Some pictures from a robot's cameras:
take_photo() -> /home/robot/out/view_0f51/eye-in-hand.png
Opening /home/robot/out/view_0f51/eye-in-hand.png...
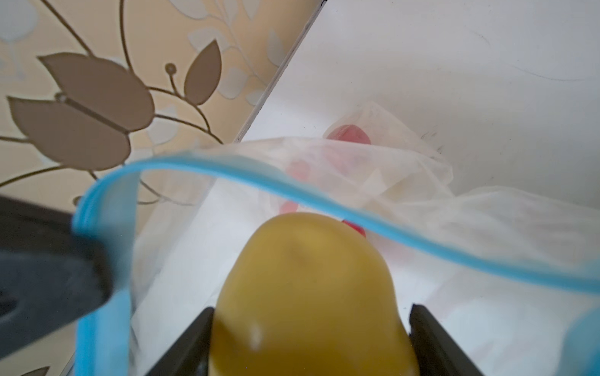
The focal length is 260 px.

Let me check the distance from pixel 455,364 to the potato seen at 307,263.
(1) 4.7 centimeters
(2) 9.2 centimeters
1
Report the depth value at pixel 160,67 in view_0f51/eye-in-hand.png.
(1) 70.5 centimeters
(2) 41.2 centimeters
2
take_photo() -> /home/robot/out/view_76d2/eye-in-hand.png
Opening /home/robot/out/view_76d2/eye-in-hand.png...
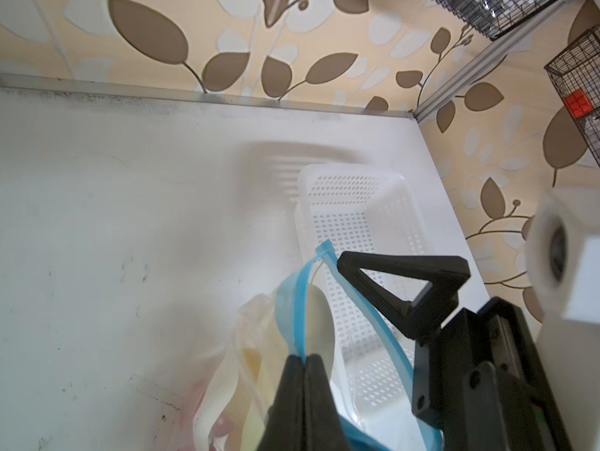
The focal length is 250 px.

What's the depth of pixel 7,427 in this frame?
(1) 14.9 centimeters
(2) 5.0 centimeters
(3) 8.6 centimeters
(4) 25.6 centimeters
4
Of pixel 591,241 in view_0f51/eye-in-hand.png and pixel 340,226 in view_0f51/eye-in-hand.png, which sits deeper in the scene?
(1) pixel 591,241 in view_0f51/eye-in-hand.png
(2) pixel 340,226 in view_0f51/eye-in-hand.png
1
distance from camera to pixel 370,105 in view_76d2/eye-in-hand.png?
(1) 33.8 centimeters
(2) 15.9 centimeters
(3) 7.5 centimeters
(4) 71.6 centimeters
4
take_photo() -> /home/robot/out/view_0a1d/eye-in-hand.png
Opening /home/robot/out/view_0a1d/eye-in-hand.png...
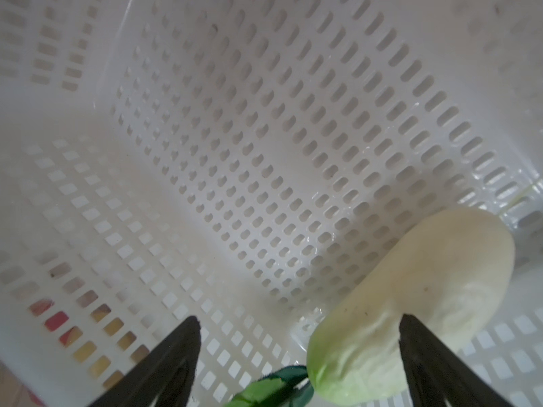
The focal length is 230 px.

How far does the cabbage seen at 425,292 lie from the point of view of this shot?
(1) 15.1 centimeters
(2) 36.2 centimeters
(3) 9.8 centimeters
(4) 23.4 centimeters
3
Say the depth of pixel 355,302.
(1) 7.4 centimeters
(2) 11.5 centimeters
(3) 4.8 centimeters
2
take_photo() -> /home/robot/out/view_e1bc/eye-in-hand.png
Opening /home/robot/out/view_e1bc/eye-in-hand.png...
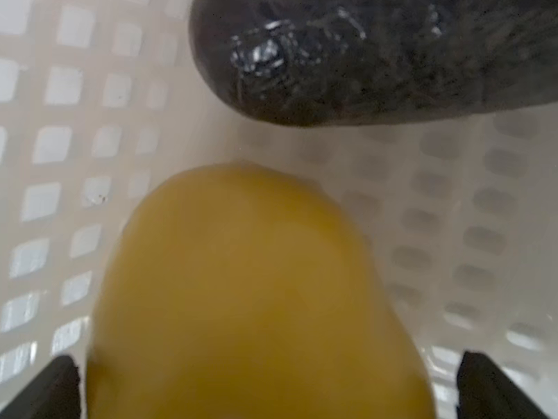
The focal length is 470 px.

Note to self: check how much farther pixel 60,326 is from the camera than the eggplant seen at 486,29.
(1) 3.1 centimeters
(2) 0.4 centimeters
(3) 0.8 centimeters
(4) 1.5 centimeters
1
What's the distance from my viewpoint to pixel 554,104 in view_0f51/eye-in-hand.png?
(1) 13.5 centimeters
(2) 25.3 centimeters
2
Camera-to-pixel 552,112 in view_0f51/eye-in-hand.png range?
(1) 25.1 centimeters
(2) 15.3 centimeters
1
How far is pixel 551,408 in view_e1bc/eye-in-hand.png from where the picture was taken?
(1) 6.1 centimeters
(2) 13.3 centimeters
2
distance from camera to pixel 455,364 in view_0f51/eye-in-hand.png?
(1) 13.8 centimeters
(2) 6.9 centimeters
2
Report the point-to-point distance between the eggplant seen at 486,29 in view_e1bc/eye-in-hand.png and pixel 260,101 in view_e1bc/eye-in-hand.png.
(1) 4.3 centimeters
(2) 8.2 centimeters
1
